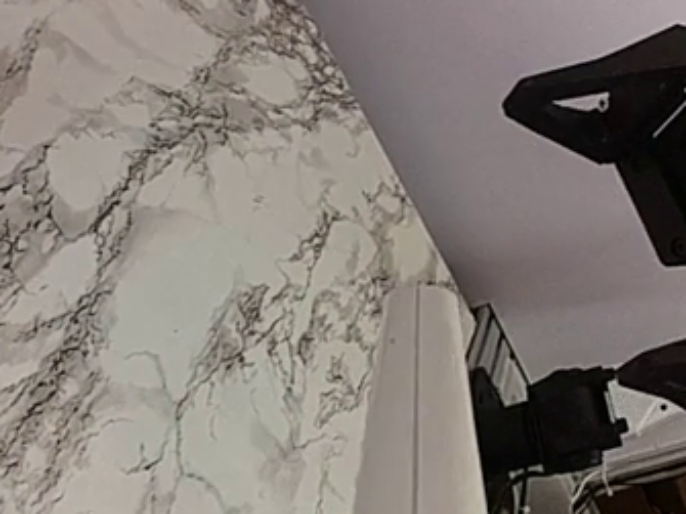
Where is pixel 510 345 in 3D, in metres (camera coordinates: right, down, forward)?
(0.204, 0.108, 0.823)

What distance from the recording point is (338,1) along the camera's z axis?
70.7cm

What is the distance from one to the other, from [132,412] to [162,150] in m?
0.173

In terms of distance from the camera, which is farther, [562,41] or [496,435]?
[562,41]

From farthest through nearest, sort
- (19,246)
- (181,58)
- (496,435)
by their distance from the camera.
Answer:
(496,435)
(181,58)
(19,246)

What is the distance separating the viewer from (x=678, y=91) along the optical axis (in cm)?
22.9

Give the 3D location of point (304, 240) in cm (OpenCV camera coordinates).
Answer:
(-3.0, -1.3, 53.1)

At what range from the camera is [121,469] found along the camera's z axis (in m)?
0.317

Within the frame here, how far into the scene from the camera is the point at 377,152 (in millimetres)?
711

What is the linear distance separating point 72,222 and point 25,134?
0.176ft

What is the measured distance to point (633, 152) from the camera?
259 mm

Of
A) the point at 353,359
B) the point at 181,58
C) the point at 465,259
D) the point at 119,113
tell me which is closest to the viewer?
the point at 119,113

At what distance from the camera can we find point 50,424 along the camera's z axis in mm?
294

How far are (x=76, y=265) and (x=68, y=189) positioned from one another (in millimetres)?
43

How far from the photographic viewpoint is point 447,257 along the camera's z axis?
791mm

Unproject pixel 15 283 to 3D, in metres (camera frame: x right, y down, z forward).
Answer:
(-0.156, 0.012, 0.305)

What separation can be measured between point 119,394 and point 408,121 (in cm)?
49.1

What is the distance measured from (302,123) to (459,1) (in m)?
0.224

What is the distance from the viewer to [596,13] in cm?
62.6

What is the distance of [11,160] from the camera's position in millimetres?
324

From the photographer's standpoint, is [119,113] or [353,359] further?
[353,359]

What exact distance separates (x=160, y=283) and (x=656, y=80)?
0.928ft

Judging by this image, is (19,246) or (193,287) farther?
(193,287)
